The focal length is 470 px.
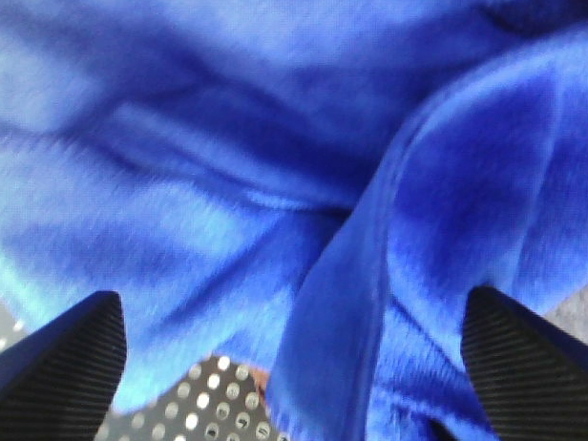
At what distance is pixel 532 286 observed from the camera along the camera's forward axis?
0.128 metres

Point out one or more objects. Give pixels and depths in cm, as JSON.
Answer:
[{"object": "perforated grey basket floor", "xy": [214, 411], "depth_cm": 22.3}, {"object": "towel", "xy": [277, 163], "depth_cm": 14.2}]

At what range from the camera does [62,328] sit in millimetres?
96

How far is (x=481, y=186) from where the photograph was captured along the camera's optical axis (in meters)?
0.120

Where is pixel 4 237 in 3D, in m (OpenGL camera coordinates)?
(-0.085, -0.005, -0.140)

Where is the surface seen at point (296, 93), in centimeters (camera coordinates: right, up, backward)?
(0.1, 3.6, -13.0)

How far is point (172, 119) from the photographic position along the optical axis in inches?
5.70

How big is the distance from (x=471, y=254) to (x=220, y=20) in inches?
3.61

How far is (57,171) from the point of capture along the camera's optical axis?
13.8cm

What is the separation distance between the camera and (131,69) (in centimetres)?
14.2

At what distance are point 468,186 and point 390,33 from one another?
0.043 meters

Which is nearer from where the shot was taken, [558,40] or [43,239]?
[558,40]

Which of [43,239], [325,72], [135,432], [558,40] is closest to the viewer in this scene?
[558,40]

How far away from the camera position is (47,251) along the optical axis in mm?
142

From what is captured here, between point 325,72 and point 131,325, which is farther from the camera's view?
point 131,325

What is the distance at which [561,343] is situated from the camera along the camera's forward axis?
0.091 meters

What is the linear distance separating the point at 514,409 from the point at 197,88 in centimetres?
11.8
